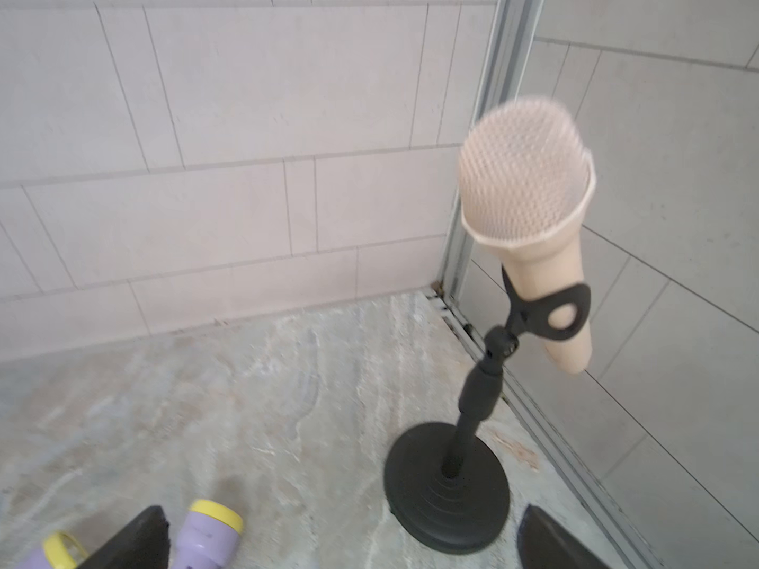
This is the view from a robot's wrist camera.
With respect to the gripper tips, the lateral displacement of the lavender flashlight at <213, 525> is 0.10m to the left.
The gripper's remaining advance to be level with the lavender flashlight at <213, 525> is 0.12m.
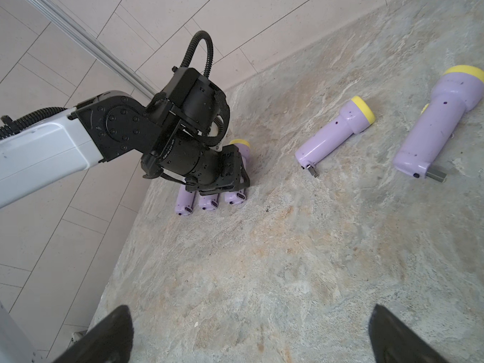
With respect to the gripper tips, the lateral displacement of the smooth lilac plastic flashlight at <459, 89> is 0.23m to the right.
The gripper's remaining advance to be level with the smooth lilac plastic flashlight at <459, 89> is 0.21m.
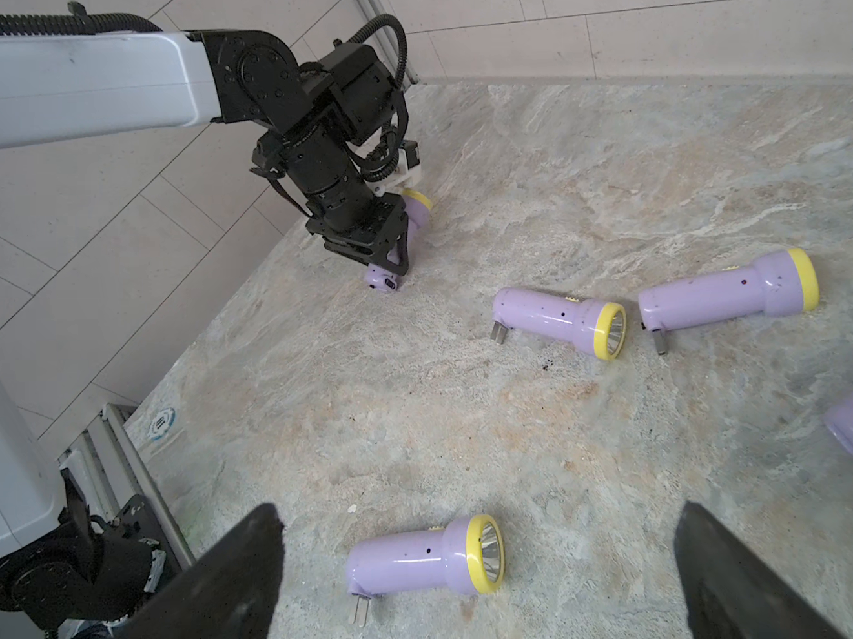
With respect to the gripper tips, the lateral displacement of the purple flashlight at <583, 323> is 0.09m to the right.
The gripper's remaining advance to be level with the purple flashlight at <583, 323> is 0.25m.
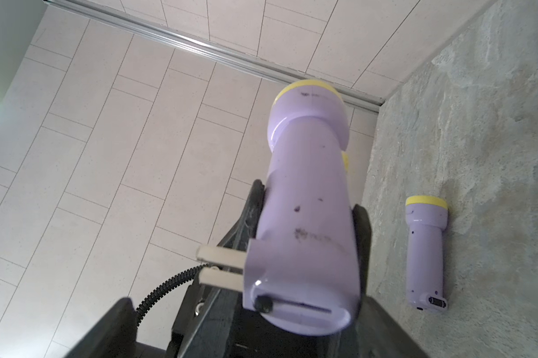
With respect to the gripper tips, the lateral displacement of the lavender flashlight at <424, 207> is 0.23m to the right.
The gripper's remaining advance to be level with the lavender flashlight at <424, 207> is 0.24m.
